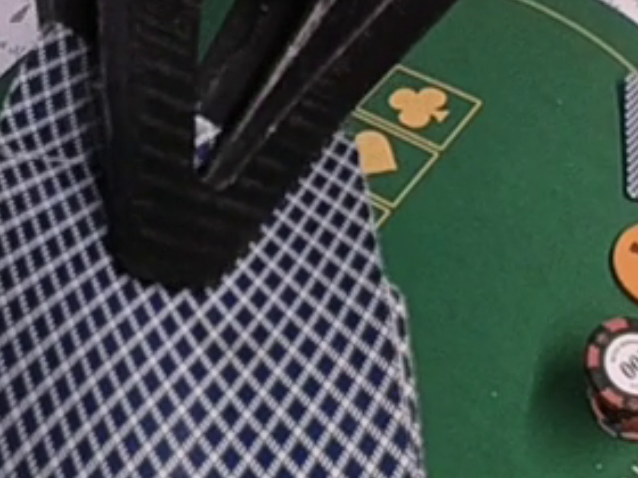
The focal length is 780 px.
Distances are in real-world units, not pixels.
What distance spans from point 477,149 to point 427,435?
6.22 inches

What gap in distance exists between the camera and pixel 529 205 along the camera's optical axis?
372mm

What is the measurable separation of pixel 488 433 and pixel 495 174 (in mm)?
138

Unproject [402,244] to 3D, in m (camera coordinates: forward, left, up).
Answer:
(0.364, -0.039, -0.003)

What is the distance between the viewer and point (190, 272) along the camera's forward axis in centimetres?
10.1

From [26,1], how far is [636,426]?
1.576 ft

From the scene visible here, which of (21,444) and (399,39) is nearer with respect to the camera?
(21,444)

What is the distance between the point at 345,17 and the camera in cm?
11.2

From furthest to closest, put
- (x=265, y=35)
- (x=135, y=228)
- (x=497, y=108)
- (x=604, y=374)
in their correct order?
(x=497, y=108), (x=604, y=374), (x=265, y=35), (x=135, y=228)

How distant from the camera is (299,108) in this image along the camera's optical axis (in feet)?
0.357

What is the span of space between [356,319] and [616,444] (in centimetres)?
24.3

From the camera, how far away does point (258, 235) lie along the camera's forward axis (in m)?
0.108

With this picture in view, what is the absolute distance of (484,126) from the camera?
1.326ft

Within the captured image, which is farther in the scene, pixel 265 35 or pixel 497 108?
pixel 497 108

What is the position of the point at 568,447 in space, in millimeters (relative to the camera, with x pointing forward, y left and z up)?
(299, -103, -83)

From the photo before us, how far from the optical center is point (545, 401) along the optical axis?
31.3cm

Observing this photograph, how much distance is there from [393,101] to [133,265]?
13.36 inches

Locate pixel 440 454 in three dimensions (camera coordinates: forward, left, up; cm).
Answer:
(30.3, -5.0, -8.6)

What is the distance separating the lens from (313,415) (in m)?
0.088

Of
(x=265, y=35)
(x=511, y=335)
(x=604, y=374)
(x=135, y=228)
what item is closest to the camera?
(x=135, y=228)

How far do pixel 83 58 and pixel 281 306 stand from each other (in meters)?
0.045

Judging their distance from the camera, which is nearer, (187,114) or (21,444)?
(21,444)

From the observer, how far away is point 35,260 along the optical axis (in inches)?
3.42
